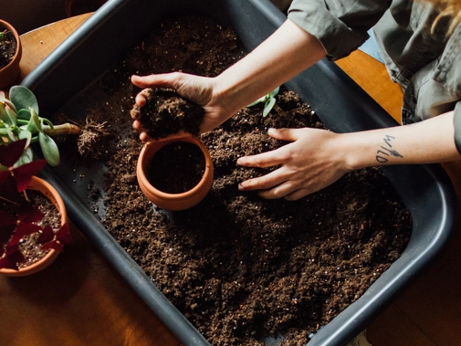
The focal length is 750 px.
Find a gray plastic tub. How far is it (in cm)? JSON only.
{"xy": [312, 86], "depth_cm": 110.2}
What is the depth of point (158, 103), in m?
1.028
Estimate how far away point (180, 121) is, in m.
1.028
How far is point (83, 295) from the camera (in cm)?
102.2
